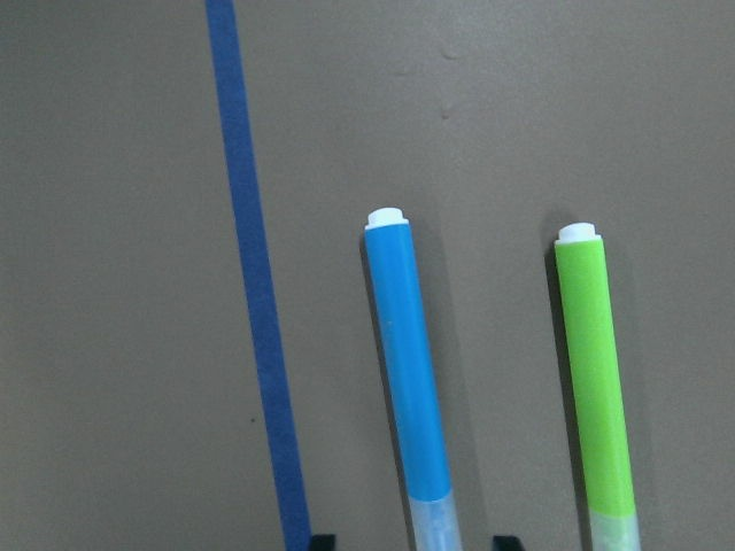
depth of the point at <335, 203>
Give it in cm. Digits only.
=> 18.6
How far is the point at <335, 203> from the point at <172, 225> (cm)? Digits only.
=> 5.8
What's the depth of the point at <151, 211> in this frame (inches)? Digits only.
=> 7.3
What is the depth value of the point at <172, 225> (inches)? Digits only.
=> 7.3
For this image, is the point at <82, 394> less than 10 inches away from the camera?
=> Yes.
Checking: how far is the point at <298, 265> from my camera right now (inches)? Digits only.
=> 7.3
